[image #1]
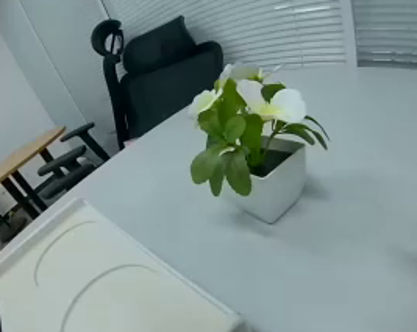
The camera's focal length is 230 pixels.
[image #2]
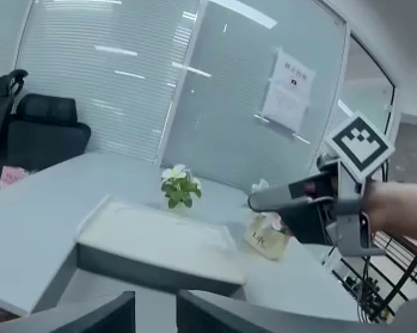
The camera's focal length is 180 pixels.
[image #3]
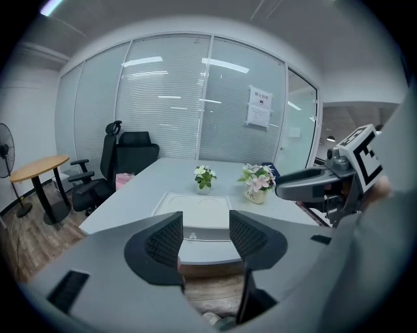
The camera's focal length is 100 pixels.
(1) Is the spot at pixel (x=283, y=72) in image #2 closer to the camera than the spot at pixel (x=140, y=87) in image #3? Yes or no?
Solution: no
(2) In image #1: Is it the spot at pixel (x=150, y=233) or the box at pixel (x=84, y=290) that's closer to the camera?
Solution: the box at pixel (x=84, y=290)
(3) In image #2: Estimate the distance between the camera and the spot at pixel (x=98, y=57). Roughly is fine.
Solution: 874 mm
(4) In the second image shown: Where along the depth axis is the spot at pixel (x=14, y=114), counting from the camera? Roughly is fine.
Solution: 637 mm
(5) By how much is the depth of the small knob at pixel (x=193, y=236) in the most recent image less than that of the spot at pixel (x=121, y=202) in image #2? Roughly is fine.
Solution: 60 mm
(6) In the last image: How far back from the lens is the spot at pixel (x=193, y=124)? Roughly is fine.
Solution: 1018 mm
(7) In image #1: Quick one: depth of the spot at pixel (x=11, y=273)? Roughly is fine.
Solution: 182 mm
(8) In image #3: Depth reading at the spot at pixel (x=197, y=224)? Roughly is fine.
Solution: 243 mm
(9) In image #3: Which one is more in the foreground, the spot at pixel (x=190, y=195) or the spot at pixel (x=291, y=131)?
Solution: the spot at pixel (x=190, y=195)
